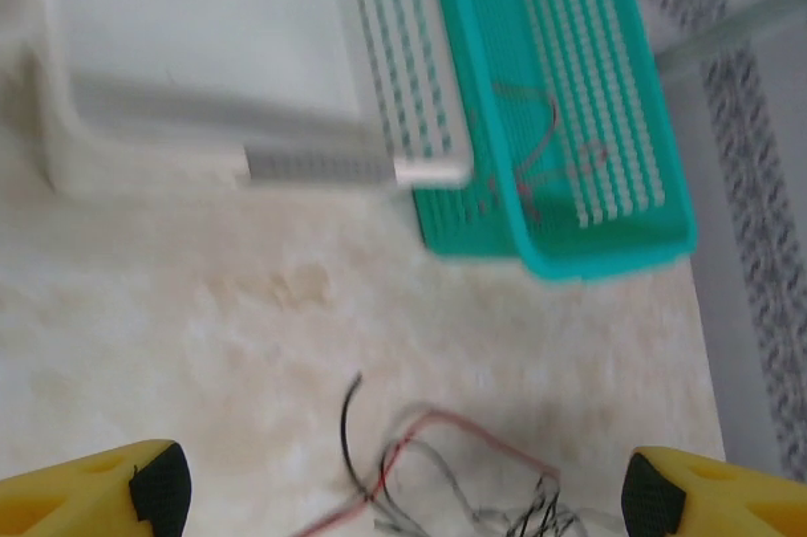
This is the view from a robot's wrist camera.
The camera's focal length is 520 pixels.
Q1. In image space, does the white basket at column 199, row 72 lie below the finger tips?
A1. no

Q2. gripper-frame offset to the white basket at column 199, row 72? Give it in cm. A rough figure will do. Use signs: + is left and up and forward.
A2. (12, 5, 24)

